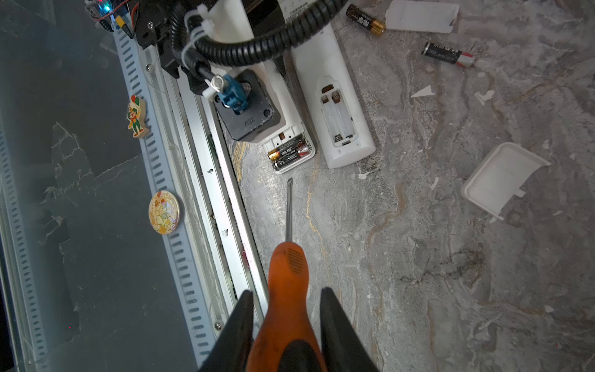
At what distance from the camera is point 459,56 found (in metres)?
0.186

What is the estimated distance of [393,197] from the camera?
211 millimetres

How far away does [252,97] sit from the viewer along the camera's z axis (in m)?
0.123

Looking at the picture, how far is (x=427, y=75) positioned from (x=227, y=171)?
9.39 inches

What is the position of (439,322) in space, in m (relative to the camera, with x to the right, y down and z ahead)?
(0.150, 0.126, 0.200)

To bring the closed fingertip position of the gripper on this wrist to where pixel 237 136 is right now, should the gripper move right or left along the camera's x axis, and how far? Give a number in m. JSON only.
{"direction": "left", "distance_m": 0.028}

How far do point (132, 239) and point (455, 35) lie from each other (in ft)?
1.512

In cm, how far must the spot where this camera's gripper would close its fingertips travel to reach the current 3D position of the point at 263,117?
9.2

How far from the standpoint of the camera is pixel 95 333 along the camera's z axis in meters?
0.344

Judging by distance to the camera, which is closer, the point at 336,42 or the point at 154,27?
the point at 336,42

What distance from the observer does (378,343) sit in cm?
21.7

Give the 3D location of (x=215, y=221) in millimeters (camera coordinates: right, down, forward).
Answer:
(-94, 49, 286)

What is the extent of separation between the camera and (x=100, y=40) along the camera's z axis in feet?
1.097

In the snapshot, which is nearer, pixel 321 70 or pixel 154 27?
pixel 321 70

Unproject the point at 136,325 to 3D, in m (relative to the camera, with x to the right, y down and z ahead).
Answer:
(-0.225, 0.204, 0.316)

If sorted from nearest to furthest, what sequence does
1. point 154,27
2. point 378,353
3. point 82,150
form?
point 378,353, point 154,27, point 82,150

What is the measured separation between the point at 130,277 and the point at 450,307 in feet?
1.357

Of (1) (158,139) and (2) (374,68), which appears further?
(1) (158,139)

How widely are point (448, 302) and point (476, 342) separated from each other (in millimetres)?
38

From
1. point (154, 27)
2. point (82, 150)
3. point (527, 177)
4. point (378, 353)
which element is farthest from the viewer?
point (82, 150)

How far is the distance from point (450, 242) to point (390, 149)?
3.89 inches

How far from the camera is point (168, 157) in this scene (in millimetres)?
295

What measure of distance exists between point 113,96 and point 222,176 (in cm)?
22.4

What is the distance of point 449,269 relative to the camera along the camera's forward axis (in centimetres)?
19.7

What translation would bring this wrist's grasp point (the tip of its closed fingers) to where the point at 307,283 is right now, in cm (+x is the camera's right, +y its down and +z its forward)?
(1.2, -0.7, 0.1)

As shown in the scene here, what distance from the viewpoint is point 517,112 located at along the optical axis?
18.1 cm

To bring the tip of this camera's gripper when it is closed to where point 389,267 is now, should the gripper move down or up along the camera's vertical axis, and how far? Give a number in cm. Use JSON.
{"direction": "down", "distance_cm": 3.1}
